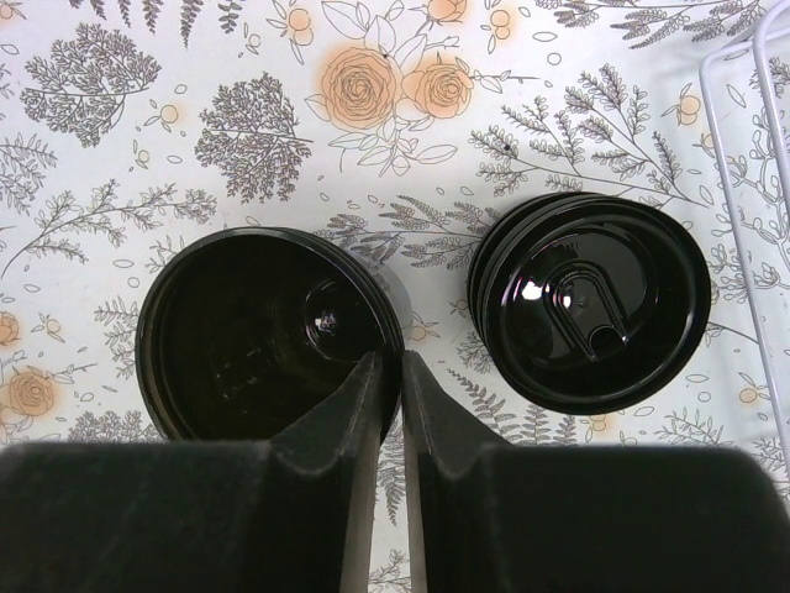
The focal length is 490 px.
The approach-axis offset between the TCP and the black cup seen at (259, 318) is 4.2 centimeters.
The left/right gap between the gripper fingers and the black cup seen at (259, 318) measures 5.5 centimeters left.
